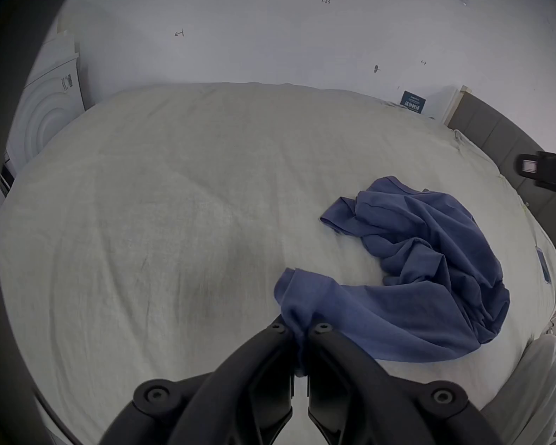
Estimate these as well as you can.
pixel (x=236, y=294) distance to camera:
19 cm
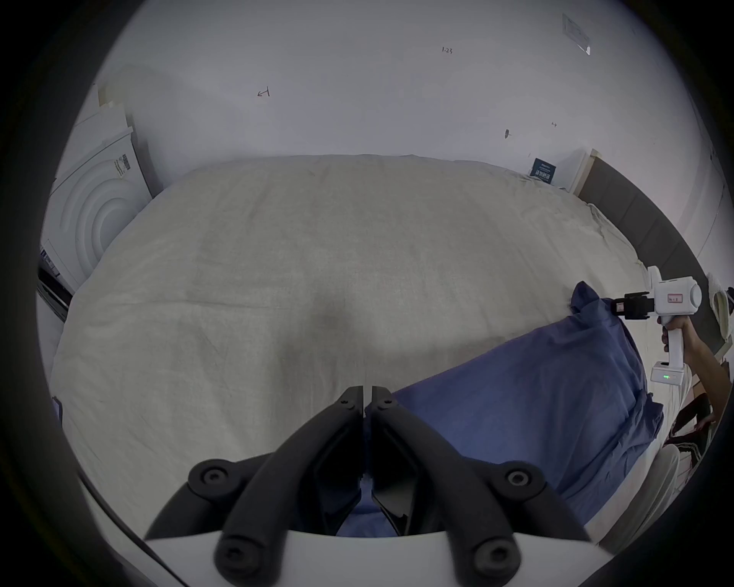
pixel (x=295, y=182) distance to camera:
47 cm
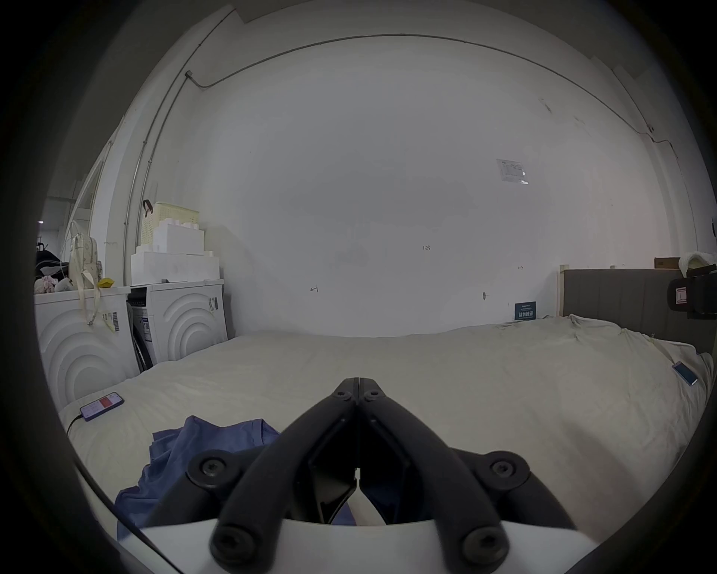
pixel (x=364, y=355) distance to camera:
81 cm
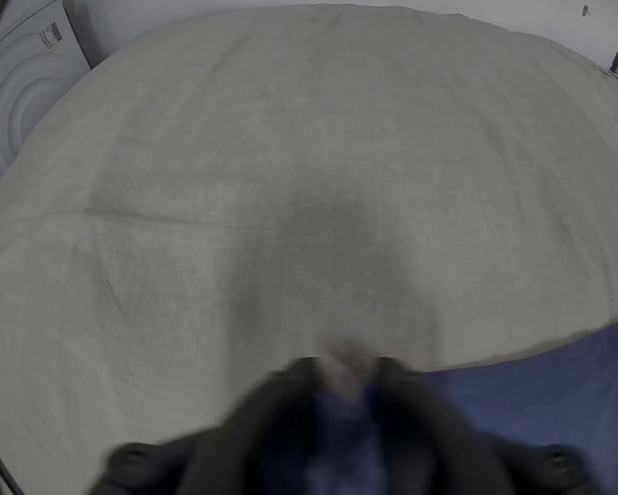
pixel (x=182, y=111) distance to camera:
22 cm
